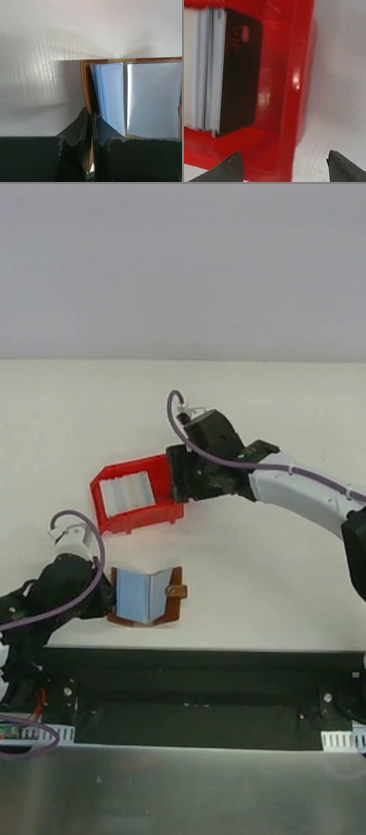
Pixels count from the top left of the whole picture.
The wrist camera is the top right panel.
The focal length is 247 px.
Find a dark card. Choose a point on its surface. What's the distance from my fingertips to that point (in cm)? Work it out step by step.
Where the fingertips would meet: pixel (285, 153), depth ≈ 14.9 cm
Dark card: pixel (240, 68), depth ≈ 18.6 cm
Ahead = object depth - fingertip depth = 18.6 - 14.9 = 3.7 cm
Right of the fingertips ≈ -3.5 cm
Down from the fingertips ≈ -6.0 cm
Total distance = sqrt(ahead^2 + right^2 + down^2) = sqrt(3.7^2 + (-3.5)^2 + (-6.0)^2) = 7.9 cm
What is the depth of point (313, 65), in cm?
20.6
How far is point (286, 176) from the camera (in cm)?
15.9
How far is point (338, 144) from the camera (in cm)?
21.6
